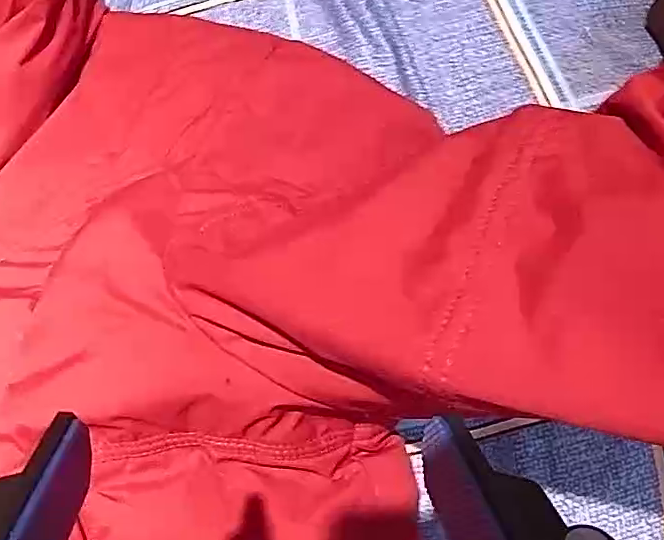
- the blue checked bedspread at pixel (468, 2) depth estimate: 369mm.
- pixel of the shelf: Not in frame.
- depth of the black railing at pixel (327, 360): Black railing not visible.
- point (655, 534)–point (357, 237) distance: 214mm.
